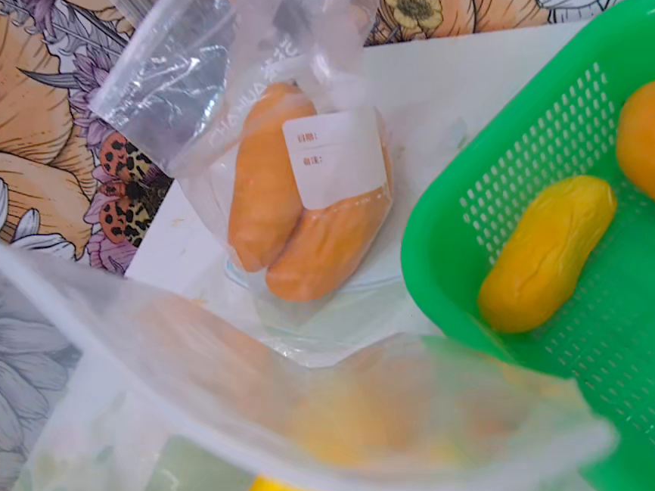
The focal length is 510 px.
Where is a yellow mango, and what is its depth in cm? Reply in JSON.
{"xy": [532, 280], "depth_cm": 34.4}
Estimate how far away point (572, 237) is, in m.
0.347
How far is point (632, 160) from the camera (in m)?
0.342
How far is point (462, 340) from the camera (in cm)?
29.6
